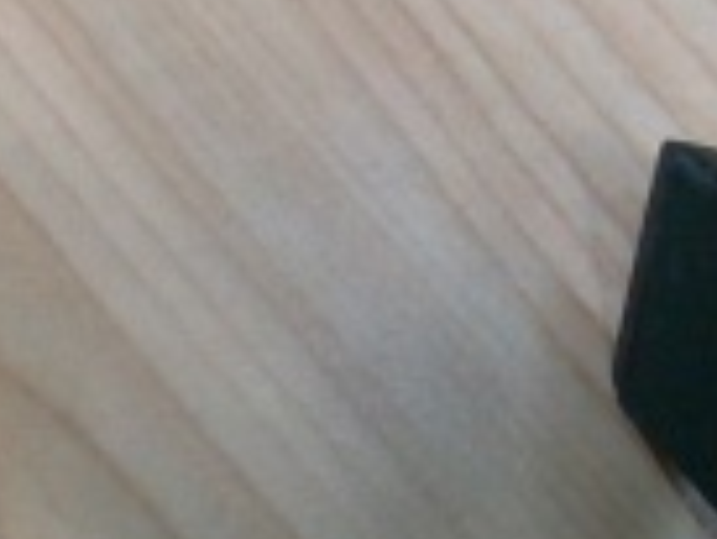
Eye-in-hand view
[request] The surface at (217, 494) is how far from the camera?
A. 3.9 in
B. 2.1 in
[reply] A
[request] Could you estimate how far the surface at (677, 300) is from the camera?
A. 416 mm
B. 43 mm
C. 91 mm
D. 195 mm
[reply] C
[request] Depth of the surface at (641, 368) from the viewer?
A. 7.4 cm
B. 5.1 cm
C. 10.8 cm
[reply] C
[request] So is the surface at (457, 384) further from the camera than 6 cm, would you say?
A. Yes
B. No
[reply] A
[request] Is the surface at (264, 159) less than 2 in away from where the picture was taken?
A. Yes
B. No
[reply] B
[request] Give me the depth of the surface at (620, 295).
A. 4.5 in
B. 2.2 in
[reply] A
